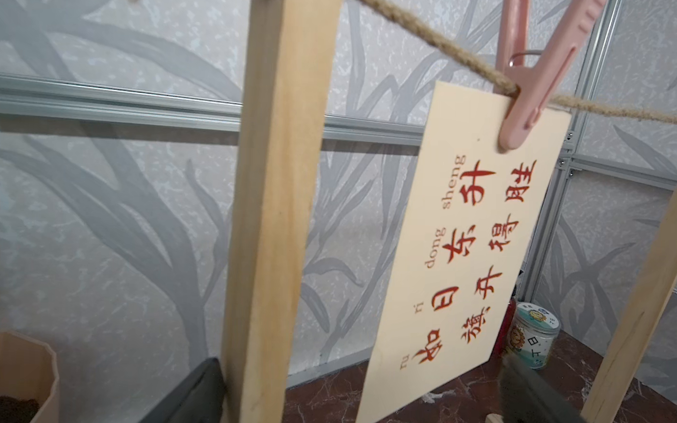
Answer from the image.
Q: Work out how far the point at (529, 164) is from the camera's viewpoint. (Unit: cm)
A: 17.8
Q: For the log: distance between the point at (157, 241) and the point at (17, 304) (cm)?
A: 13.3
Q: Would you say the point at (265, 222) or the point at (17, 304) is farther from the camera?
A: point at (17, 304)
Q: How far back from the lens is the point at (472, 350) (cm)?
A: 22.3
Q: Say how far the point at (529, 164) is from the point at (472, 350). (Unit: cm)
A: 12.4
Q: From the camera, how far is the point at (157, 241) (cm)?
A: 40.7
